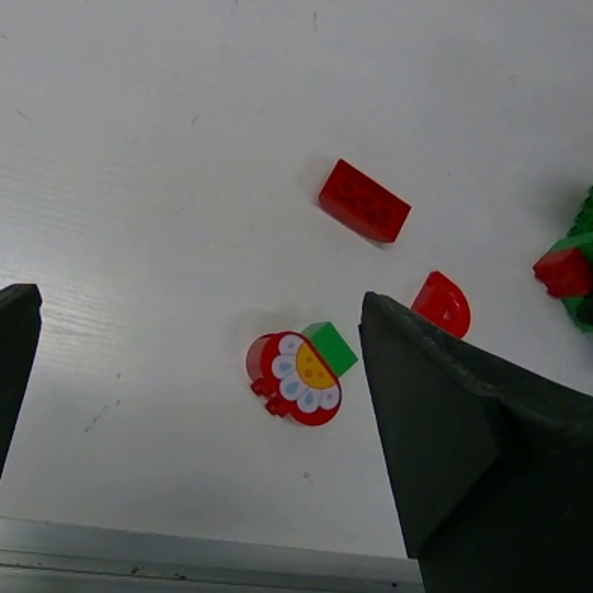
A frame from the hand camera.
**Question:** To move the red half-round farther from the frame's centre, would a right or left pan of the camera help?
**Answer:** left

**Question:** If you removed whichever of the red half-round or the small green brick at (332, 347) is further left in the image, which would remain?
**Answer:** the red half-round

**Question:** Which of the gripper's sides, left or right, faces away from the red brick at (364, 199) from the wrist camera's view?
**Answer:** left

